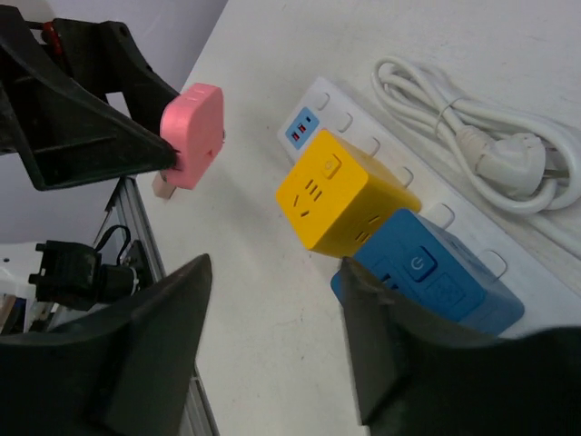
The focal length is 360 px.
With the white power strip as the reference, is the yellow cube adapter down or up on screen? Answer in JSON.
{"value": "up"}
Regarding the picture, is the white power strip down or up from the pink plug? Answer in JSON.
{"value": "down"}
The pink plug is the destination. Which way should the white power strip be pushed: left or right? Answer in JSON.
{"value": "left"}
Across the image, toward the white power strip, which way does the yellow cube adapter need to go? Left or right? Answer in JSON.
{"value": "right"}
